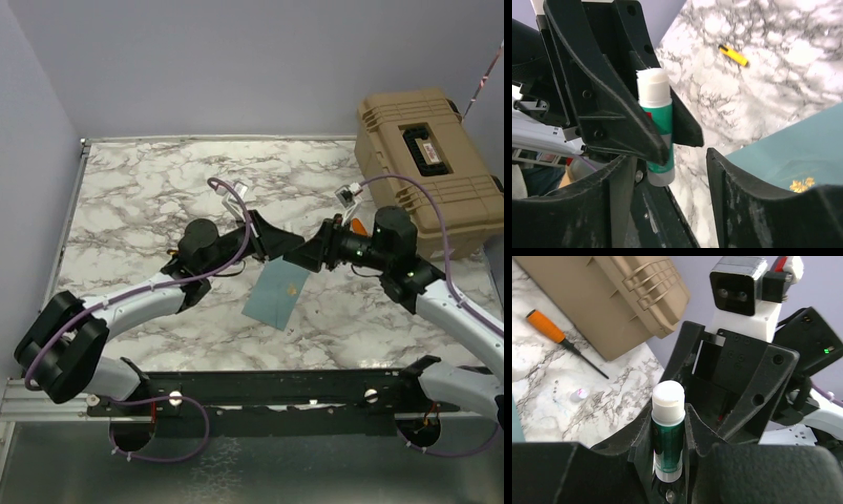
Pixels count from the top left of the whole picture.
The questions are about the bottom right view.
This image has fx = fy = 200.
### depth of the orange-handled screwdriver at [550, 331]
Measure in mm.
Around 366 mm

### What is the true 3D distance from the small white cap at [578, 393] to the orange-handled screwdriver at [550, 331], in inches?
Around 5.0 in

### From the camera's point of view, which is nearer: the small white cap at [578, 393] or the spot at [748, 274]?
The spot at [748, 274]

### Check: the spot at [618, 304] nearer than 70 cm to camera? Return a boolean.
True

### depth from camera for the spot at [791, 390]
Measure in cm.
Around 25.6 cm

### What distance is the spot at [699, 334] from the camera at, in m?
Around 0.181 m

